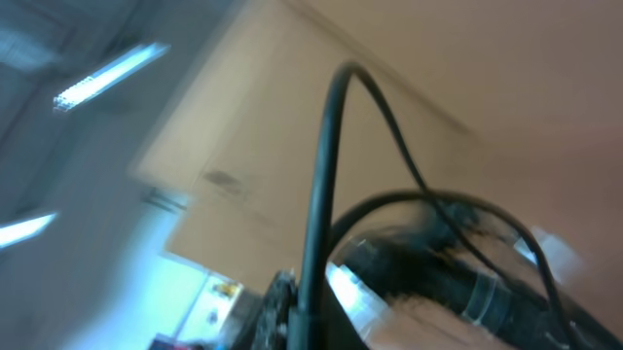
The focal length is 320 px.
Question: From the camera, how far is the point at (173, 30)?
A) 472 centimeters
B) 223 centimeters
C) 325 centimeters
D) 154 centimeters
Answer: C) 325 centimeters

Question: From the point at (127, 116), how far is the point at (312, 321)?
A) 375 centimeters
B) 557 centimeters
Answer: A) 375 centimeters

Question: How far away does the point at (34, 56) sit from the point where this was shot?
A) 289 centimeters
B) 186 centimeters
C) 120 centimeters
Answer: A) 289 centimeters

Question: Quick one: depth of the point at (312, 321)?
A) 3 centimeters
B) 6 centimeters
Answer: B) 6 centimeters

Question: Guess how far the point at (51, 17) is from the lens.
A) 286 centimeters
B) 498 centimeters
C) 866 centimeters
D) 164 centimeters
Answer: A) 286 centimeters

